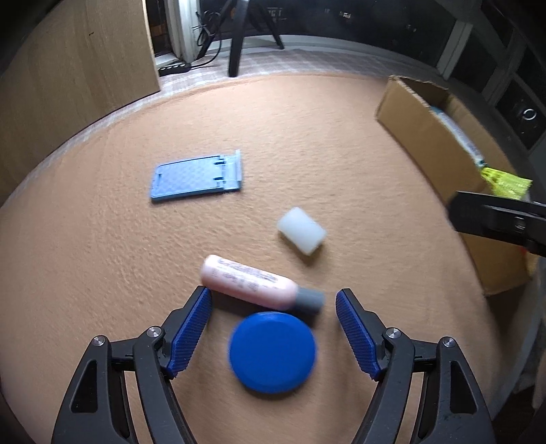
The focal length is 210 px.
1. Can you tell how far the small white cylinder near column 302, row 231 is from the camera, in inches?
5.3 in.
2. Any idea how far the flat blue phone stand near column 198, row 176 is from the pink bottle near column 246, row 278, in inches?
3.8 in.
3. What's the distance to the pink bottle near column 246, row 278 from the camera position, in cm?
11.5 cm.
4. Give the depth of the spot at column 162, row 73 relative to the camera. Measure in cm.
26.6 cm.
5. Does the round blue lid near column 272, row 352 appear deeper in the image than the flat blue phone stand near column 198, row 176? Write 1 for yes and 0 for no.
0
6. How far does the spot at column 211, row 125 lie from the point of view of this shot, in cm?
19.4 cm.
